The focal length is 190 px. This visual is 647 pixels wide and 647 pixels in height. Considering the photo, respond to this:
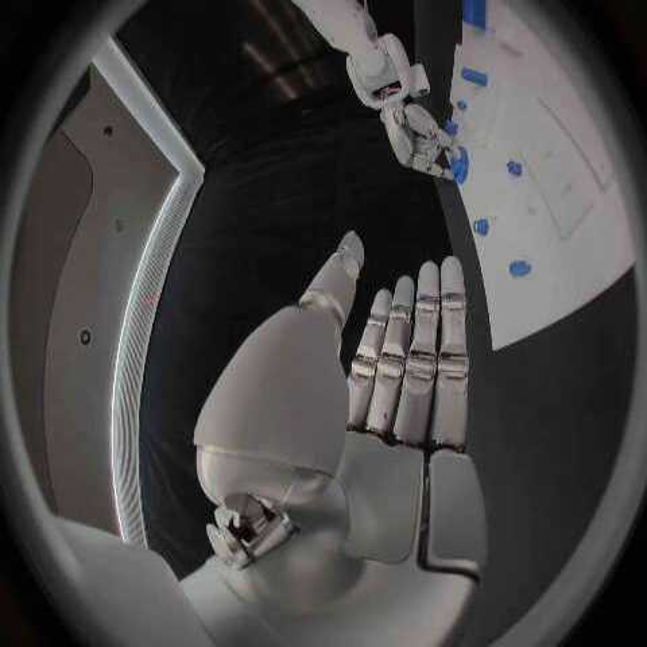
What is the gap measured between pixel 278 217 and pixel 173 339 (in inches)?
35.09

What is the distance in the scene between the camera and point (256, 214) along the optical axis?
94.8cm

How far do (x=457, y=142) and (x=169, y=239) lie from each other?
1.85 metres

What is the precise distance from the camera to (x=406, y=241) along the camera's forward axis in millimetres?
657

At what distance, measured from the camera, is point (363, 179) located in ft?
2.62

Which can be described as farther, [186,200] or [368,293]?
[186,200]

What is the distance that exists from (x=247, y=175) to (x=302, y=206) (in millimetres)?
650

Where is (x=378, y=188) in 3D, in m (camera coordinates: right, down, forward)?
(0.234, -0.514, 0.761)

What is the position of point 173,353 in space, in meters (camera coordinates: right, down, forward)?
(-0.955, 0.142, 0.902)

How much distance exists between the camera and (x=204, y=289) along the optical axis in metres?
0.93

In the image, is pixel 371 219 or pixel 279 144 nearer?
pixel 371 219

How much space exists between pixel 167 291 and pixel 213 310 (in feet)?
2.15

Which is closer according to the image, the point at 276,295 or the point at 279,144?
the point at 276,295

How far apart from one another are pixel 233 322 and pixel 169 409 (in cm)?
65.0

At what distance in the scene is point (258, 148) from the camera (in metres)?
1.18

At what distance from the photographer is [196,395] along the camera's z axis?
780 millimetres

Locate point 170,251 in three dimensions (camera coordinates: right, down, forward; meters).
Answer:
(-1.310, -0.492, 1.163)

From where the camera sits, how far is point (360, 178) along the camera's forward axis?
80.5 centimetres

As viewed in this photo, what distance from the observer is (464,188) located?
26.1 centimetres

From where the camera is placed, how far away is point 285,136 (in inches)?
43.89

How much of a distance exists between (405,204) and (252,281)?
748 mm
